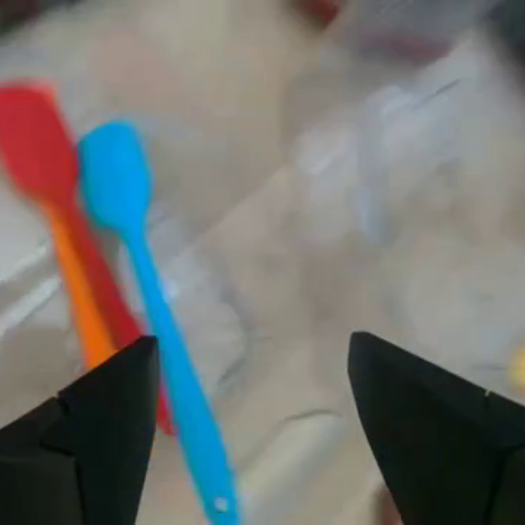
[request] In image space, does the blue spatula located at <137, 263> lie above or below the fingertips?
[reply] above
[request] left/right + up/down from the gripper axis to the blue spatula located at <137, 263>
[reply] 44 millimeters left, 20 millimeters down
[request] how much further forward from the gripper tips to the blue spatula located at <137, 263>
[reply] around 117 millimeters
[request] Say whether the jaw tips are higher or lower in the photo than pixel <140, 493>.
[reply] higher
